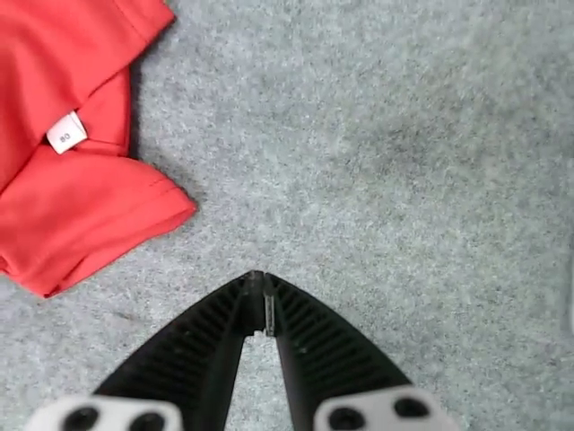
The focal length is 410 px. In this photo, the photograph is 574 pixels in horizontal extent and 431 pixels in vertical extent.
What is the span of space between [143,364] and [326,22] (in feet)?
0.517

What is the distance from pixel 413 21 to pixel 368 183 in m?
0.074

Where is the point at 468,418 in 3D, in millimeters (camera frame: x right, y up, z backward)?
(107, -115, -228)

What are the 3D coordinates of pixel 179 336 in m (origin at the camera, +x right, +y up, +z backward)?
(-0.024, -0.030, -0.099)

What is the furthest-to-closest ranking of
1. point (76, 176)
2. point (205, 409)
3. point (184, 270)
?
point (184, 270) → point (76, 176) → point (205, 409)

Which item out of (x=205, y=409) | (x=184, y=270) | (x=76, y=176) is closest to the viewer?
(x=205, y=409)

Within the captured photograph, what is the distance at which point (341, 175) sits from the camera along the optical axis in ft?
0.650

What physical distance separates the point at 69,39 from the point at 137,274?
0.117 meters

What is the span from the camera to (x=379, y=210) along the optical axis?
20.1 centimetres

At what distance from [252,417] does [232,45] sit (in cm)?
20.1

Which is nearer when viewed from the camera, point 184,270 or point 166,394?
point 166,394

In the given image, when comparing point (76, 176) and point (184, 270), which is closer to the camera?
point (76, 176)

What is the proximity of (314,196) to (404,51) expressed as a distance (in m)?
0.077

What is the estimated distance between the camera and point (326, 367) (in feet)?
0.292

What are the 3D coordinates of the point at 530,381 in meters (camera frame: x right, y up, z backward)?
(0.137, -0.091, -0.220)

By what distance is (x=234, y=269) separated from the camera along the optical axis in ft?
0.703

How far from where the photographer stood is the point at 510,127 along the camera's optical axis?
188 mm

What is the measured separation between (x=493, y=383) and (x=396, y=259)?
0.090 m

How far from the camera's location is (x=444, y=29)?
0.589 ft

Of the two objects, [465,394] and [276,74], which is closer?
[276,74]

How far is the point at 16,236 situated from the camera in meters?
0.193

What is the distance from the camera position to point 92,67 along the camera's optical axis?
0.183 meters

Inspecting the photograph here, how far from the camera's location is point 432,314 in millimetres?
213
